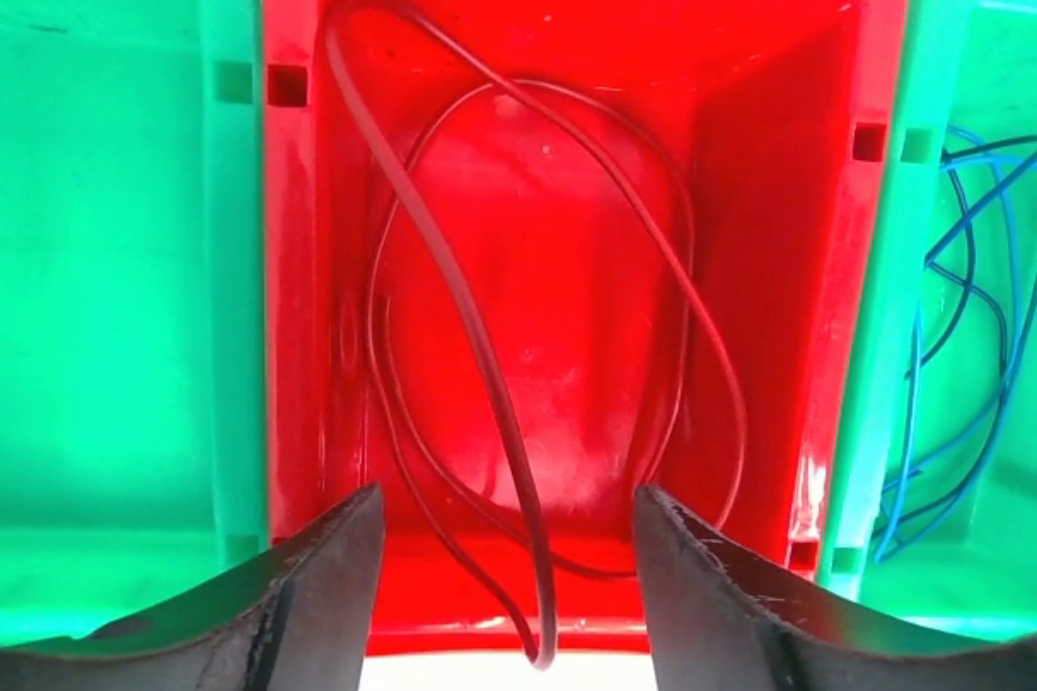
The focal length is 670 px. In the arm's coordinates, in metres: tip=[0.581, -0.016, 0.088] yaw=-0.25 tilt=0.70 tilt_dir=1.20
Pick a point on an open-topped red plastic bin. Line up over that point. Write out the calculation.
Open-topped red plastic bin: at (764, 94)
Spot straight below the gripper: (487, 432)
Offset right in the picture ~ 0.065 m
Offset up in the picture ~ 0.091 m
Picture right, in the arm's axes = (cos(yaw), sin(yaw)) = (cos(-0.25), sin(-0.25)) = (0.969, -0.247)
Picture up, in the arm's axes = (-sin(yaw), cos(yaw)) = (0.247, 0.969)
Move = offset right * picture right + offset up * picture up = 0.065 * (0.969, -0.247) + 0.091 * (0.247, 0.969) = (0.085, 0.072) m
Goal = tip + move = (0.581, -0.016) + (0.085, 0.072) = (0.666, 0.056) m
Length of the move = sqrt(0.085**2 + 0.072**2) = 0.111 m
Lined up before the move (within 0.02 m)? 0.111 >= 0.02, so no
